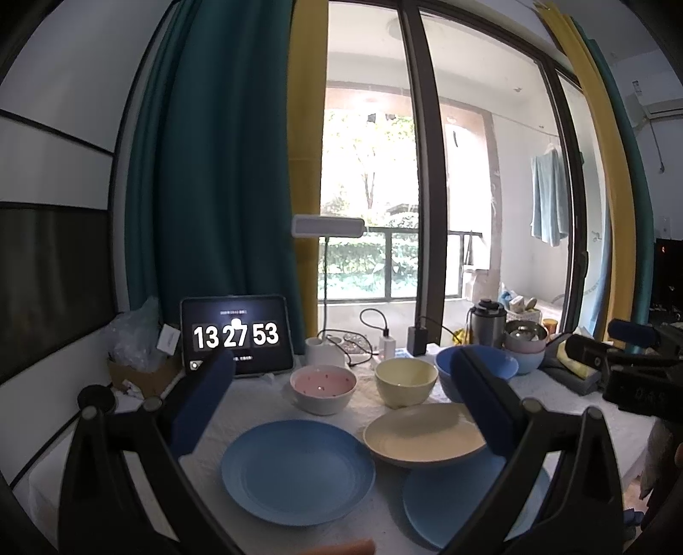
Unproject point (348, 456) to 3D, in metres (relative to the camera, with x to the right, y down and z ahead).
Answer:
(0.012, 0.249, 0.299)

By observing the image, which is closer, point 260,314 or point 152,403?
point 152,403

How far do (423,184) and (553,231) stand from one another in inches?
56.72

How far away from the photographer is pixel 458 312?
214.3cm

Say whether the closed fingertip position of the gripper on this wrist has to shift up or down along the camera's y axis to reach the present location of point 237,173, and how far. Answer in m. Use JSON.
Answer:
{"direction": "up", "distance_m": 0.266}

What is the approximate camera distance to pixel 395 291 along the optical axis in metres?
2.251

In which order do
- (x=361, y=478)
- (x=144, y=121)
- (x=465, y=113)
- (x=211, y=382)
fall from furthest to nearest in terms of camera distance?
(x=465, y=113) > (x=144, y=121) > (x=361, y=478) > (x=211, y=382)

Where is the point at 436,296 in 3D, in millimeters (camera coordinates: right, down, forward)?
(291, 61, 747)

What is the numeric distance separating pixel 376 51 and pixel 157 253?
2.423 meters

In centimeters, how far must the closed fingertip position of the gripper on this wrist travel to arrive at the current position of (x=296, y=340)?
50.5

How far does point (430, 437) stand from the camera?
0.336 m

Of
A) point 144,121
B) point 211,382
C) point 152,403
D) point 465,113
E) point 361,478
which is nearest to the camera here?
point 152,403

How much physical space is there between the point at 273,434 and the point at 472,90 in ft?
9.722

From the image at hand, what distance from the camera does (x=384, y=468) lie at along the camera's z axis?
0.922 ft

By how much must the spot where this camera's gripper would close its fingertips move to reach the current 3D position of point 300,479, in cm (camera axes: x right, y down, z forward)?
(-5.0, 22.6, 12.8)

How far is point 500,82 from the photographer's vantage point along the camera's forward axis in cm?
177.9

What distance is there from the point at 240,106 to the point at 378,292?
1.923 metres

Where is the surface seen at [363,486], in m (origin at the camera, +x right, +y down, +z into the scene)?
(0.028, 0.253, 0.238)

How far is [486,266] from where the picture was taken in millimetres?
2206

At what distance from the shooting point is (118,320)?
0.368 m

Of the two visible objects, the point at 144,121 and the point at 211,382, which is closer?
the point at 211,382

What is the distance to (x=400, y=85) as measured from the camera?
180.8 cm

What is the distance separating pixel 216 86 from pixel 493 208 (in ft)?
7.895

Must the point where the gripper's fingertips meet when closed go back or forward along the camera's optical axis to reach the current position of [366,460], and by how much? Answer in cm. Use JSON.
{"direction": "forward", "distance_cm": 15.0}

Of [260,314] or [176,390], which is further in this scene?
[260,314]

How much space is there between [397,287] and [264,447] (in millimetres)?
2040

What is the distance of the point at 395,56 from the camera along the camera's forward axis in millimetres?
1728
